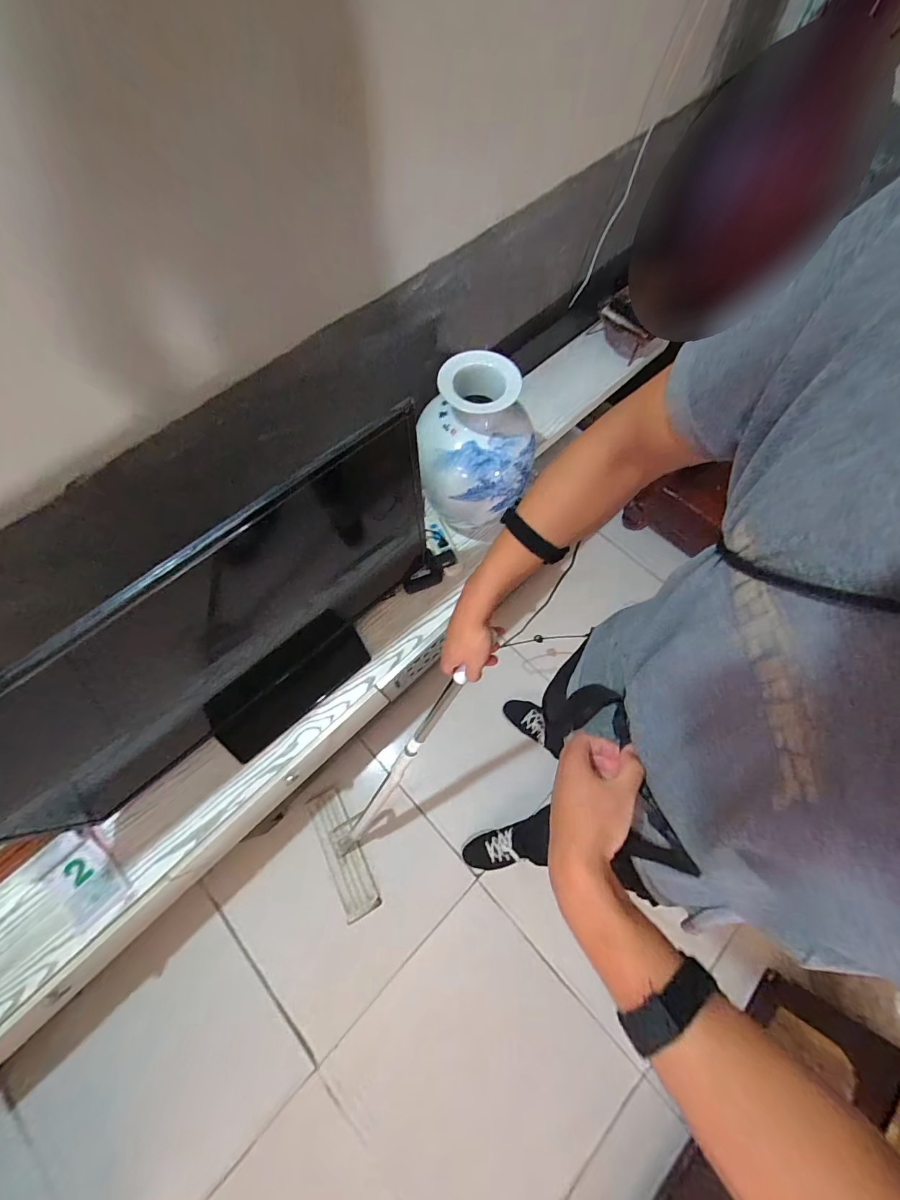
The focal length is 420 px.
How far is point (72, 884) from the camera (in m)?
0.87
